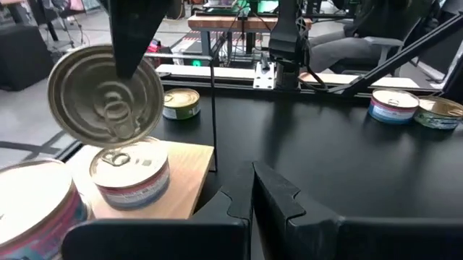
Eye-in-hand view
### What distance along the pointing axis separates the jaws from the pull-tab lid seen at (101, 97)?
Approx. 115 mm.

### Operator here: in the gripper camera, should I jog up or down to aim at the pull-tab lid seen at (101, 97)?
That's a move up.

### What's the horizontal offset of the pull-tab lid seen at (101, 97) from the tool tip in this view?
I'd say 131 mm left.

